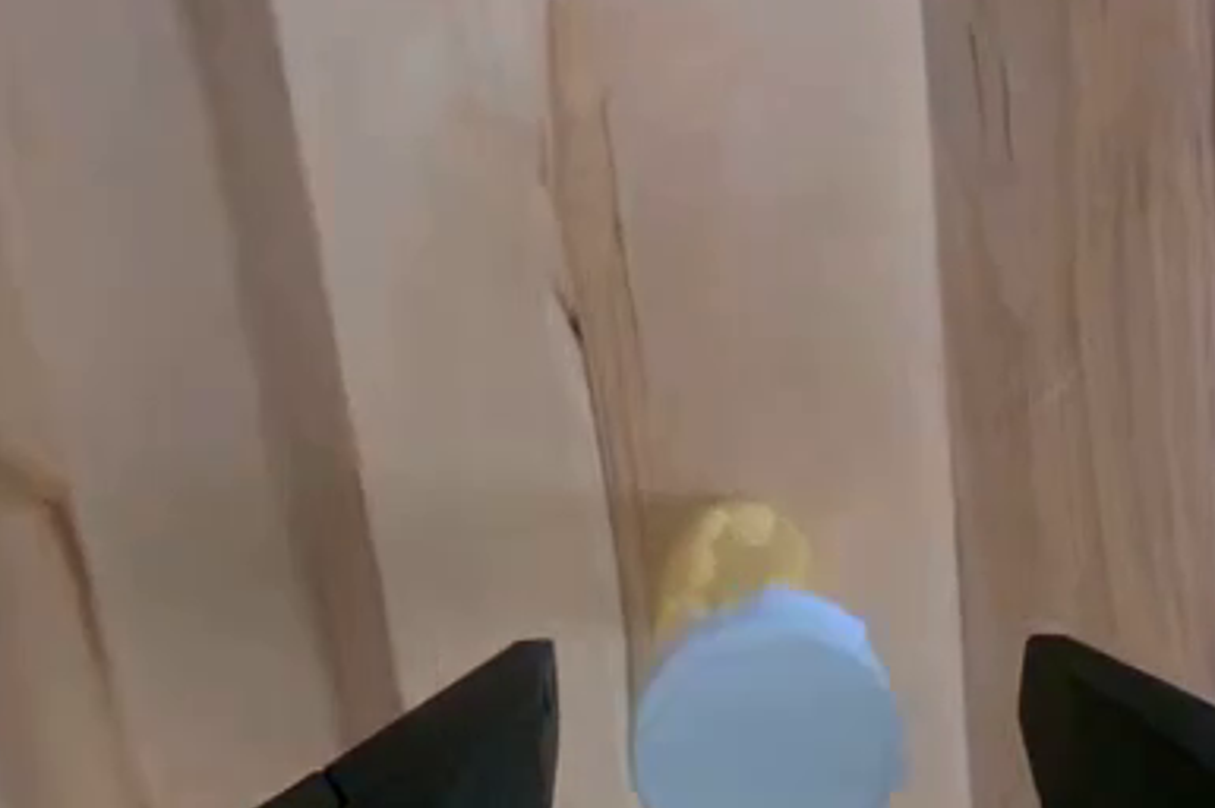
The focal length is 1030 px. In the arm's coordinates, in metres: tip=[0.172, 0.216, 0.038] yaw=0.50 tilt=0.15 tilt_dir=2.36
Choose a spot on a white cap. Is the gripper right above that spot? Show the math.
White cap: at (762, 708)
Spot straight below the gripper: (807, 677)
Gap right in the image ≈ -0.005 m
Gap up in the image ≈ 0.003 m
Image right, in the arm's axes = (cos(yaw), sin(yaw)) = (cos(0.50), sin(0.50)) = (0.878, 0.479)
Image up, in the arm's axes = (-sin(yaw), cos(yaw)) = (-0.479, 0.878)
Move = gap right × image right + gap up × image up = -0.005 × (0.878, 0.479) + 0.003 × (-0.479, 0.878) = (-0.006, 0.000) m
Target = tip + move = (0.172, 0.216) + (-0.006, 0.000) = (0.166, 0.216) m
Length of the move = √((-0.006)² + 0.000²) = 0.006 m
Lined up (within 0.02 m)? 0.006 < 0.02, so yes
